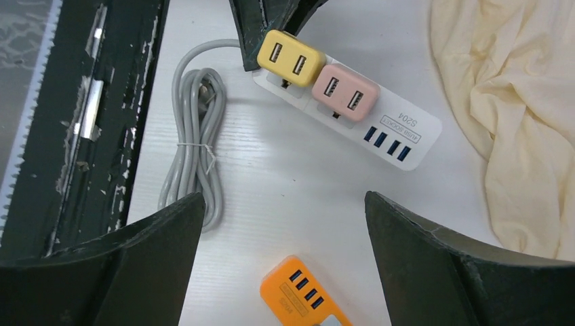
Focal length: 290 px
What is the distance that the fingertips are from the pink plug at <342, 89> in inches? Approx. 3.3 inches
Is the orange power strip at <298, 300> to your left, gripper-wise? (Y/N) N
Along the approach vector, what's the offset from the TCP to the cream cloth at <504, 40> in inches? Approx. 8.7 inches
What distance is the white power strip at <398, 132> from the robot's fingertips in inches? Approx. 5.0 inches
Is the cream cloth at <504, 40> left or right of the robot hand? Right
how far ahead along the gripper direction is the yellow plug at <288, 58>
I need it in inches. Approx. 3.7 inches
